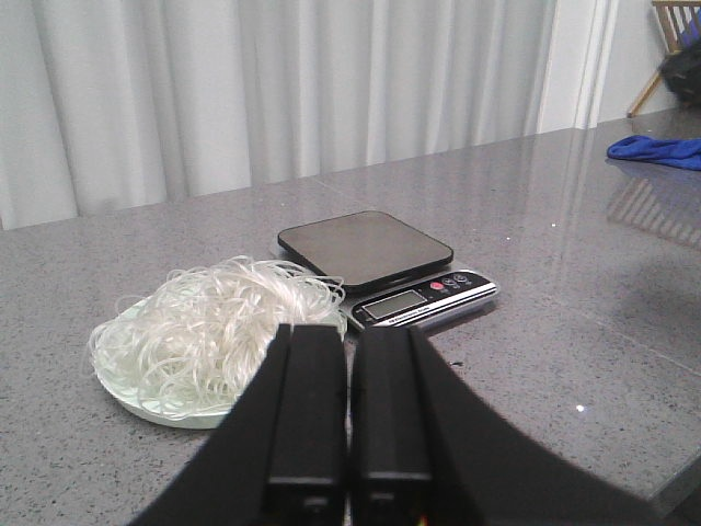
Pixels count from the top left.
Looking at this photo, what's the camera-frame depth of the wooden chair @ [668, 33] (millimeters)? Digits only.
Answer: 1248
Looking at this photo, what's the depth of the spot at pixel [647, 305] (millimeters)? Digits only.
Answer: 497
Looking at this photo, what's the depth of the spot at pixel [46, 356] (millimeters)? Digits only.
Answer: 419
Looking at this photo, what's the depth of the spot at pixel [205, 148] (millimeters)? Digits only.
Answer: 778
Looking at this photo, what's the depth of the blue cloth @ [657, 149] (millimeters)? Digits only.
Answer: 949
